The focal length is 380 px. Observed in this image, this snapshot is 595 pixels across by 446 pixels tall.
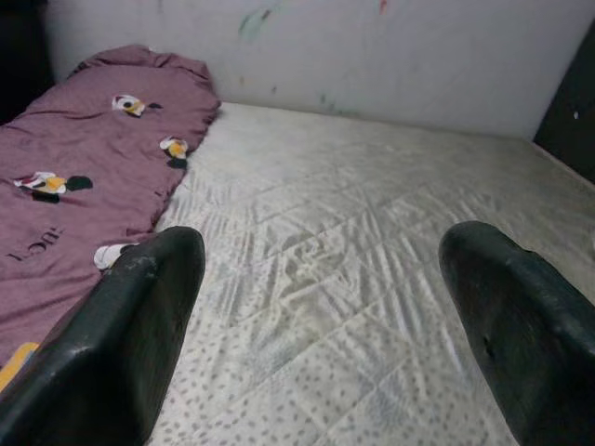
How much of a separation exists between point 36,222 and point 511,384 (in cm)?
74.9

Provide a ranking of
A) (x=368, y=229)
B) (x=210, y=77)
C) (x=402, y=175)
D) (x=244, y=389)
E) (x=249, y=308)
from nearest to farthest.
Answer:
1. (x=244, y=389)
2. (x=249, y=308)
3. (x=368, y=229)
4. (x=402, y=175)
5. (x=210, y=77)

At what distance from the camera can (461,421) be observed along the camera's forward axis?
463mm

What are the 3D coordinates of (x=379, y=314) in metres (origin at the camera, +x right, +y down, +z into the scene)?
(0.126, 0.142, 0.594)

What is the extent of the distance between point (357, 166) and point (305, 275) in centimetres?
48.9

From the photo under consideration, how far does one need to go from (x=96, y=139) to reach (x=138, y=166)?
157 millimetres

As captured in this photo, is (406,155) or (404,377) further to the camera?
(406,155)

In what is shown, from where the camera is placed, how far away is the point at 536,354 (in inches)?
2.53

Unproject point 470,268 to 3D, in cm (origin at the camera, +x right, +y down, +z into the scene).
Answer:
(4.0, 1.0, 8.7)

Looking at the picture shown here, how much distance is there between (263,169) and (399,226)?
0.36 meters

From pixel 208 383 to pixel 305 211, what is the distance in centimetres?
43.4

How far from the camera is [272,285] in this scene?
0.61 meters

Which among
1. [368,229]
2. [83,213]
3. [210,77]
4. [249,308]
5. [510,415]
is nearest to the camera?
[510,415]

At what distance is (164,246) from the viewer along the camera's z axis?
0.266 feet

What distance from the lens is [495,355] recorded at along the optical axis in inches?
3.08

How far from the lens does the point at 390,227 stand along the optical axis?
81.1 centimetres

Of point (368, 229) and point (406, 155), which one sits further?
point (406, 155)

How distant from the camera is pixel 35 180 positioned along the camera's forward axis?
74.7 cm

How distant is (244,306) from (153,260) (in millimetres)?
513

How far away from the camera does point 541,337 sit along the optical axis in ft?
0.20

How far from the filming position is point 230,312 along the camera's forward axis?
557 millimetres

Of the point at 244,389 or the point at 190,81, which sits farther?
the point at 190,81

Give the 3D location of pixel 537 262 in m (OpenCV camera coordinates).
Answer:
(0.045, 0.007, 0.072)
